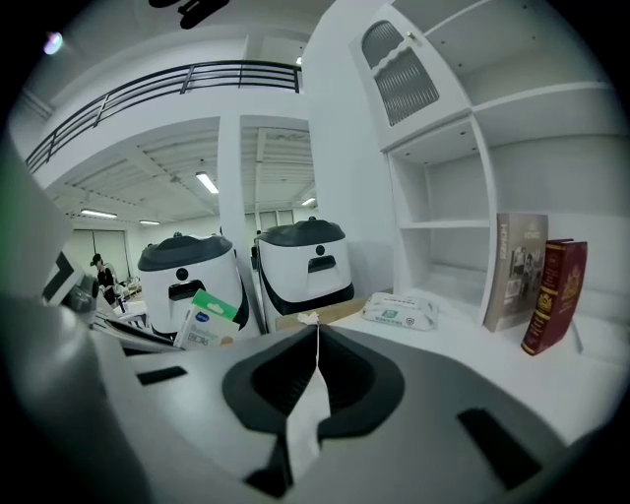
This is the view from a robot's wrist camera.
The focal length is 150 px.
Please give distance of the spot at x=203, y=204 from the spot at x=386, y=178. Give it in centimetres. About 486.1 cm
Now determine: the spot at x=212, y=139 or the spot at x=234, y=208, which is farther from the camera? The spot at x=212, y=139
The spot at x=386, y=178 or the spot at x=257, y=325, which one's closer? The spot at x=386, y=178
